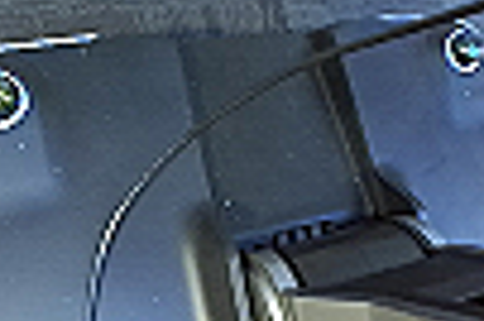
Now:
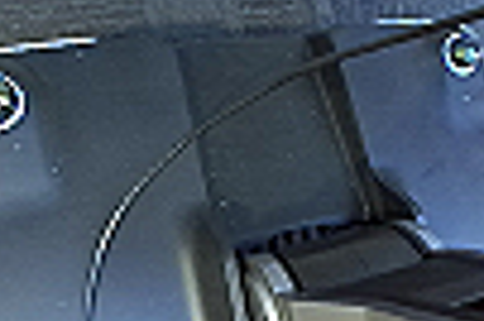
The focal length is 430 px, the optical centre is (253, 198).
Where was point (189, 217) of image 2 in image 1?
[192, 215]
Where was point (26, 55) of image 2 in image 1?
[28, 52]
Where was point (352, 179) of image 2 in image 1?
[354, 175]
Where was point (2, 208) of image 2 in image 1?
[6, 205]
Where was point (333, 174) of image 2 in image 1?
[335, 171]
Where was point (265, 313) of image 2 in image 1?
[270, 314]
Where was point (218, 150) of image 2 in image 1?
[220, 147]
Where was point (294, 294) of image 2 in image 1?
[298, 291]
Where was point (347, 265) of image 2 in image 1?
[350, 262]
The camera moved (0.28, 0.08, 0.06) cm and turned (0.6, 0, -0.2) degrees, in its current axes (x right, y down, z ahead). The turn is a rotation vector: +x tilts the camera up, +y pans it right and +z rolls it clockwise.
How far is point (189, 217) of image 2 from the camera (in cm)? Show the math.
Same point in image 1: (192, 215)
Lens distortion: small
Without the rotation = (192, 215) rotated by (-0.6, 0, 0.2) degrees = (192, 219)
Disparity in x = 192 − 189 = 3 px, too small to triangulate
Depth by eye ≈ 41.1 cm
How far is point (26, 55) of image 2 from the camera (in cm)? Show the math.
Same point in image 1: (28, 52)
Lens distortion: small
Without the rotation = (28, 52) rotated by (-0.6, 0, 0.2) degrees = (29, 56)
Disparity in x = 29 − 26 = 3 px, too small to triangulate
Depth by eye ≈ 39.4 cm
